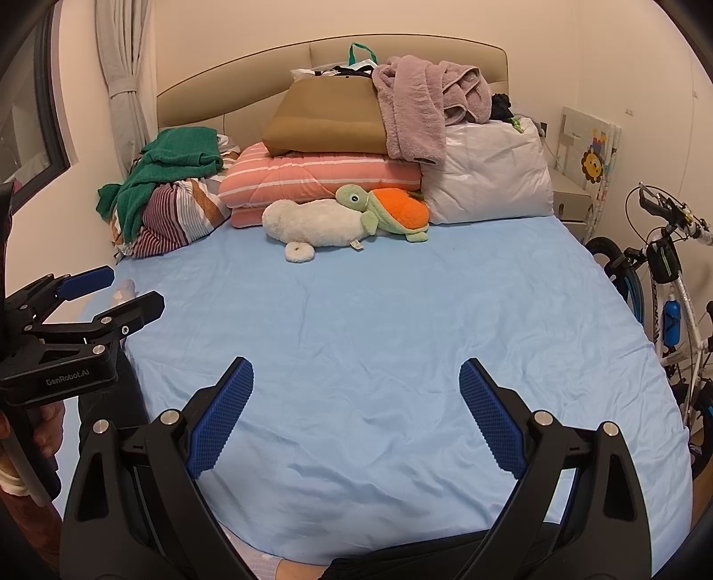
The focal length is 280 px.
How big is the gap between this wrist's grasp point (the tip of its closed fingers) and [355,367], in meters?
0.333

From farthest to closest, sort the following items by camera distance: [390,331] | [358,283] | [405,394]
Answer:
[358,283] → [390,331] → [405,394]

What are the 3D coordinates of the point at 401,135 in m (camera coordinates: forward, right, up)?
(0.603, 0.112, 0.378)

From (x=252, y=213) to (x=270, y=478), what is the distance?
2.415 ft

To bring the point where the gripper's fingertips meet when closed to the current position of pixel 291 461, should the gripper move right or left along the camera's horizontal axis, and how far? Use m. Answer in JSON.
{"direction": "left", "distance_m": 0.094}

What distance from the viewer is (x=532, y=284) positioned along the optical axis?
54.7 centimetres

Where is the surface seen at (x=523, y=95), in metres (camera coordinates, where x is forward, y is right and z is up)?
(0.951, 0.861, 0.984)

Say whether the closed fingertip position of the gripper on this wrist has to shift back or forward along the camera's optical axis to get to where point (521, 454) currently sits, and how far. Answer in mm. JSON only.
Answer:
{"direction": "back", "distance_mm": 67}

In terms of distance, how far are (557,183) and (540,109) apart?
0.435m

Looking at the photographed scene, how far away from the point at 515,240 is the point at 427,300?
368 millimetres

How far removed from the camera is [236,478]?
0.307m

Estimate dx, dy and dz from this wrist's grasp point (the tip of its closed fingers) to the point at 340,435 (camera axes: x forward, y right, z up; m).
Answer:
(0.230, -0.024, -0.179)

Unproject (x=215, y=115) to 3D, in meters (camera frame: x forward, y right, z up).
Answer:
(0.987, -0.666, 0.812)

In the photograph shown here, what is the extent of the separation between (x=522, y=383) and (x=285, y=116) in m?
0.896

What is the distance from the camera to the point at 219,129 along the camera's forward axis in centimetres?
101.5

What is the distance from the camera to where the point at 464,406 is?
375 mm

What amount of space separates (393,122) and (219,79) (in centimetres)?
92.8

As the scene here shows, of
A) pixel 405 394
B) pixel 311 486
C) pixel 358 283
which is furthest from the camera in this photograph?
pixel 358 283

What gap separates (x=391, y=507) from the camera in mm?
271

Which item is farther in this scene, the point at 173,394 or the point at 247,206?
the point at 247,206

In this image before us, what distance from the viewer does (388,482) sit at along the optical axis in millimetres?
298

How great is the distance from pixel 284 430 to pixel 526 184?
871mm

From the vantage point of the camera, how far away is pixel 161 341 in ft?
1.682

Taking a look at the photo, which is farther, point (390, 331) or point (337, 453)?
point (390, 331)

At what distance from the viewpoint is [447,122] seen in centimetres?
62.4

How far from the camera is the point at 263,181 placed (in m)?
0.718

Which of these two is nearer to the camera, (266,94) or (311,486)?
(311,486)
